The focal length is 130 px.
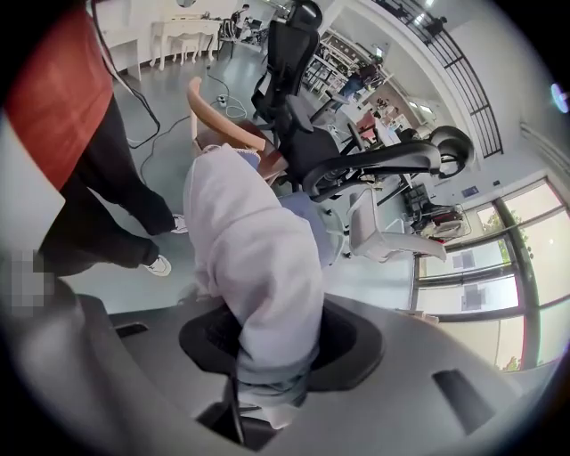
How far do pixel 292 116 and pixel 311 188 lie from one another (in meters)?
0.371

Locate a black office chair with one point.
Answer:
(299, 98)

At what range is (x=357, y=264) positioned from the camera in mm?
1526

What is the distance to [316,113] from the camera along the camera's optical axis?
2.610 ft

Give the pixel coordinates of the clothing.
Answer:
(255, 248)

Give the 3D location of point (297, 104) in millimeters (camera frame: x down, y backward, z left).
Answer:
(-603, -534, -66)

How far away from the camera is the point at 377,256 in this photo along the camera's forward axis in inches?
35.20

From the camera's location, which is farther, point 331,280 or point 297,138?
point 331,280

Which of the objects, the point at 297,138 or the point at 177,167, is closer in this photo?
the point at 297,138

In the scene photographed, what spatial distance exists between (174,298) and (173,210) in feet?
2.075

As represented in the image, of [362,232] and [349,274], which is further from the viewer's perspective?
[349,274]

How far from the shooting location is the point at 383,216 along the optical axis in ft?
7.422

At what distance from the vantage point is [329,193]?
0.773m

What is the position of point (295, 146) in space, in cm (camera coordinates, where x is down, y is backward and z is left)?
(-45.5, -70.8, -6.1)

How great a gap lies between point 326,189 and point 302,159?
0.224 meters

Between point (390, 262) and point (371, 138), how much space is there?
324.3 centimetres

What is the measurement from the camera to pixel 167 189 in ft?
2.729

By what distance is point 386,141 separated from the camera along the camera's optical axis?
3.078 feet

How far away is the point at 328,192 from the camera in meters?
0.773
